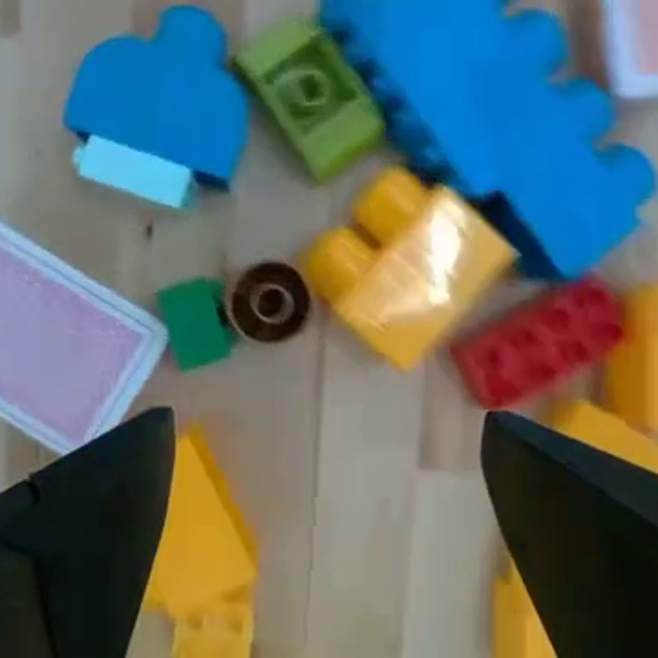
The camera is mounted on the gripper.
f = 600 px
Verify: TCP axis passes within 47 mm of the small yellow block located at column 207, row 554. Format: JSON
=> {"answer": false}
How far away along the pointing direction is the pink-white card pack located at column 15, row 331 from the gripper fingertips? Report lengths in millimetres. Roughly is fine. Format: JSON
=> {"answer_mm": 121}
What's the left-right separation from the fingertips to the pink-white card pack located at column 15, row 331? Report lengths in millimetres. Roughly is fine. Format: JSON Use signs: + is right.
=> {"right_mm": -113}
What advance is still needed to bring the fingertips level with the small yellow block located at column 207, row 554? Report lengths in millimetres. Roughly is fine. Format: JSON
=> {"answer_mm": 87}
